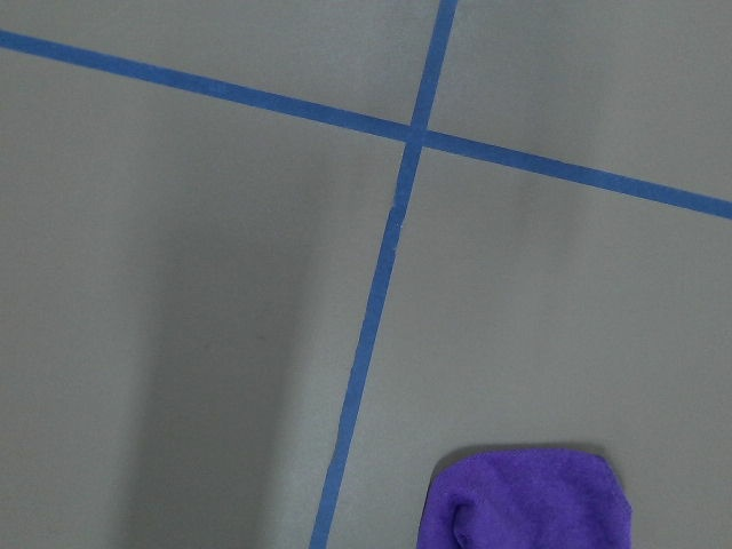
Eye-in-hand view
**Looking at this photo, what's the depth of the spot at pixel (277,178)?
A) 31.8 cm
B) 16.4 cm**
A

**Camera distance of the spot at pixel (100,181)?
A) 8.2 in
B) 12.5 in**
B

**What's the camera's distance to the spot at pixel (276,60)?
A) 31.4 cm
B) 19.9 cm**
A

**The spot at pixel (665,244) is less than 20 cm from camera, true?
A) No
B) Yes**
A

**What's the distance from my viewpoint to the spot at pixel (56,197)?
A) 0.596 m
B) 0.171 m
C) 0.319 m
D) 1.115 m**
C

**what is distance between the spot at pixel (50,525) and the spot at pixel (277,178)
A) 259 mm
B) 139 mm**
A

